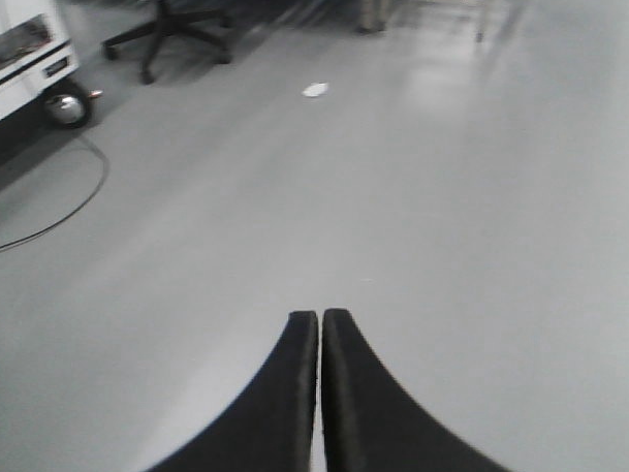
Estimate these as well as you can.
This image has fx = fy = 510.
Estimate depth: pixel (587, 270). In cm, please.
135.9 cm.
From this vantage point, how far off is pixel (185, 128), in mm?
2020 mm.
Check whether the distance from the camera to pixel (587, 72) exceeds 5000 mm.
No.
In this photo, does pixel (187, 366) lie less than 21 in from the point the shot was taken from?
No.
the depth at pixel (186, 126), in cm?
203.2 cm.
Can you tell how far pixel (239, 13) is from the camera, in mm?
2809 mm.
